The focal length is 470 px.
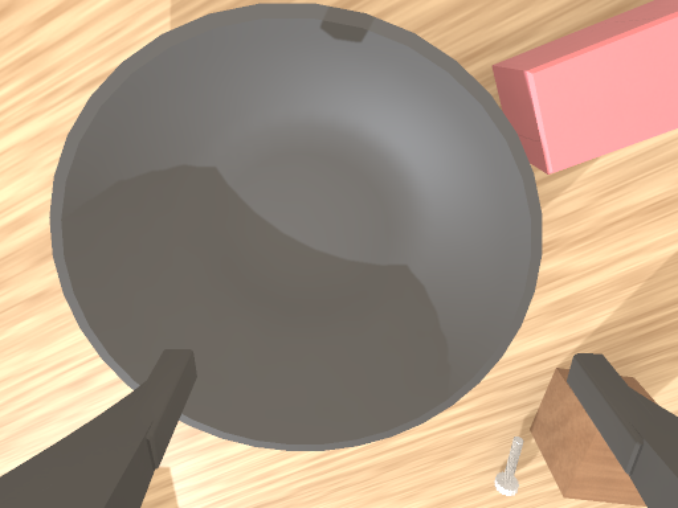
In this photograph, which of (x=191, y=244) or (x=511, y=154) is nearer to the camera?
(x=511, y=154)

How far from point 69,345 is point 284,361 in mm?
82

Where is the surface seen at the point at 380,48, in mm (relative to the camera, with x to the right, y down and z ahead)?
(10, -48, 110)

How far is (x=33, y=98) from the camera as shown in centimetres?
13.9

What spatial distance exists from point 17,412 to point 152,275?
98 mm

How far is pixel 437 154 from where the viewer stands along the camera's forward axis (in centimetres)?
13.4

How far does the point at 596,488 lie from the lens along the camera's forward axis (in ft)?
0.537

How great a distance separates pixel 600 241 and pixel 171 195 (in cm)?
14.2

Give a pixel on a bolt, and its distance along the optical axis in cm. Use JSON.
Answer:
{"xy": [506, 476], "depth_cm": 19.8}

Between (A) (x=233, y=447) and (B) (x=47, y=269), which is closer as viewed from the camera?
(B) (x=47, y=269)

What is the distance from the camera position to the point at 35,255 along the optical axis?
16.1cm

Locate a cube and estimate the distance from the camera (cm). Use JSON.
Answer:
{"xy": [580, 447], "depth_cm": 16.0}

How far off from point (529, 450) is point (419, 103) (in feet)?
0.514

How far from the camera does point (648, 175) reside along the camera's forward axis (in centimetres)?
15.0

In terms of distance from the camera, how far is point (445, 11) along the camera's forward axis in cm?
13.0

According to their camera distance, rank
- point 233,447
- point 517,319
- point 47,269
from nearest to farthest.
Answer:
point 517,319 < point 47,269 < point 233,447

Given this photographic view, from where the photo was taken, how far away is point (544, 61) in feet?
0.368

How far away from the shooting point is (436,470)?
0.670 feet

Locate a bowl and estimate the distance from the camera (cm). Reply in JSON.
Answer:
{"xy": [298, 224], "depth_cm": 15.2}

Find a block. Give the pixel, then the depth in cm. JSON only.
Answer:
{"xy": [595, 87], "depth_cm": 11.1}

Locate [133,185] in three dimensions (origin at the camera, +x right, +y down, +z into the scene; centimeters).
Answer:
(-5.9, -2.0, 13.5)
